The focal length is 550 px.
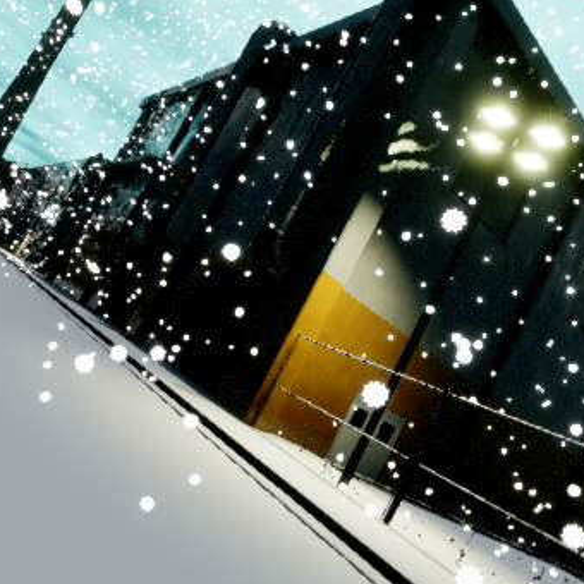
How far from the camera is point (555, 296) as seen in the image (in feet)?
78.7

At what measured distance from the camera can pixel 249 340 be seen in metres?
18.1

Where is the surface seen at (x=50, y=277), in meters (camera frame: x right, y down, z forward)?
(-17.63, -1.02, 40.22)

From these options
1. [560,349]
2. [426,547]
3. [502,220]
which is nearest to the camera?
[426,547]

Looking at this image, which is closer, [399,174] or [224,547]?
[224,547]

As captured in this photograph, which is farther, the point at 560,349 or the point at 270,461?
the point at 560,349

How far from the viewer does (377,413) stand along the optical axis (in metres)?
12.9

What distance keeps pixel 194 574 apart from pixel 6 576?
1.82 metres

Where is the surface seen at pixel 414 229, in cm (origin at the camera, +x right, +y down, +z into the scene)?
(415, -209, 1865)

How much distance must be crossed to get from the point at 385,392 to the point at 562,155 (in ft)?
74.1

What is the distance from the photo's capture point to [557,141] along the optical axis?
13335mm

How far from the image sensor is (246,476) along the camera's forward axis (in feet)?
32.4

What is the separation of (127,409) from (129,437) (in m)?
2.08

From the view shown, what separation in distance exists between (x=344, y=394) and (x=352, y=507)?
23.9 ft

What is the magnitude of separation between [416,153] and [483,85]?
12.7ft

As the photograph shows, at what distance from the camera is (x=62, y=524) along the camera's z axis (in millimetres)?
4335

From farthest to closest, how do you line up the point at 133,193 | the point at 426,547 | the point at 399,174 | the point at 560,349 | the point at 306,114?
the point at 133,193 → the point at 560,349 → the point at 306,114 → the point at 399,174 → the point at 426,547

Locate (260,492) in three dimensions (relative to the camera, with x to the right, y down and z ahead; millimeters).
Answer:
(-537, 3409, 9208)

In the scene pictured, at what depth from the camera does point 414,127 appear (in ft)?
56.7

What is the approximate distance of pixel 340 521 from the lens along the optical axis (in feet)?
28.5

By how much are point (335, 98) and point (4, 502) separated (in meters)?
15.7

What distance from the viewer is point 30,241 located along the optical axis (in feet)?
172

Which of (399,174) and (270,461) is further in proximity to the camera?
(399,174)
